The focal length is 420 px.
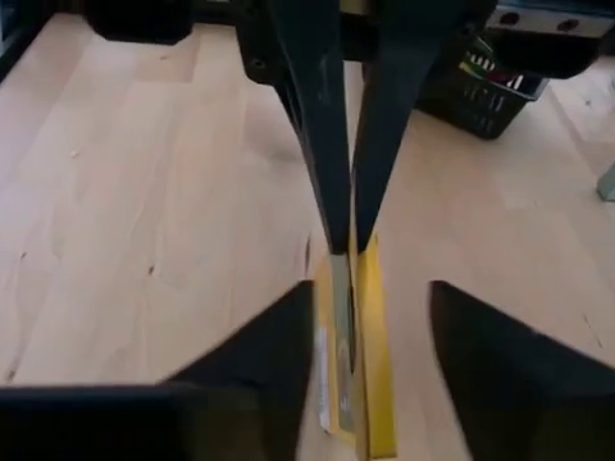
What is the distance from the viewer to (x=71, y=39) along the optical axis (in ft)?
1.28

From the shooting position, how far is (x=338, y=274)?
120 mm

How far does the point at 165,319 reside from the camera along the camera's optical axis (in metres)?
0.22

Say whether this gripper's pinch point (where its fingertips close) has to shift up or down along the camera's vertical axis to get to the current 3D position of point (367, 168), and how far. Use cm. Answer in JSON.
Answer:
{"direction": "up", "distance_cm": 3.4}

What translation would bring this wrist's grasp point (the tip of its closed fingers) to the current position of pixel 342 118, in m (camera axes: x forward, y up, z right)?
(0.001, 0.048, -0.009)

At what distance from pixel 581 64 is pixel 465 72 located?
6.61 inches

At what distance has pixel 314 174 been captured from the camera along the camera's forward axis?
0.367 ft

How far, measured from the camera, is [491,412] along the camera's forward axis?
71mm

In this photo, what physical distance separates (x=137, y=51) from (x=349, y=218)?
35.7 centimetres

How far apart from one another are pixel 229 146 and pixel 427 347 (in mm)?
197

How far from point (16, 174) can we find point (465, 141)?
0.33 m

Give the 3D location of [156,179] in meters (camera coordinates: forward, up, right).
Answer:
(0.285, 0.034, -0.100)

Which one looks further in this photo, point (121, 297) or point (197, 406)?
point (121, 297)

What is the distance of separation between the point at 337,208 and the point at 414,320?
5.56 inches

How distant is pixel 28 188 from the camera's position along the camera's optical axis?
0.27 meters

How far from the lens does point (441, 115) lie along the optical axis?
34.6 cm

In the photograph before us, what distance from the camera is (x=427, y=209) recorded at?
28.4 cm

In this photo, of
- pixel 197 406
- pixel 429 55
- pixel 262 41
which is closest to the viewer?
pixel 197 406

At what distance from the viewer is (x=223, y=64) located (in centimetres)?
38.2

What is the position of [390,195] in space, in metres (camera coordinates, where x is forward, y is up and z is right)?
(0.290, 0.025, 0.059)

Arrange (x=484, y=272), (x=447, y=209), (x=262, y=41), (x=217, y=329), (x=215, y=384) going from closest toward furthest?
1. (x=215, y=384)
2. (x=262, y=41)
3. (x=217, y=329)
4. (x=484, y=272)
5. (x=447, y=209)

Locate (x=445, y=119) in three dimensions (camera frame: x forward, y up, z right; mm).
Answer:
(350, 96, 119)

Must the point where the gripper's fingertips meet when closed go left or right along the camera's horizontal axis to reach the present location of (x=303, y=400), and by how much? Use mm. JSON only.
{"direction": "left", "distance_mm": 19}

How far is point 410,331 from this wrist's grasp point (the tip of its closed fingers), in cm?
12.7

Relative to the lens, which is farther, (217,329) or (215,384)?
(217,329)

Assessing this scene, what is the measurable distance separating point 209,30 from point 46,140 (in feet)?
0.66
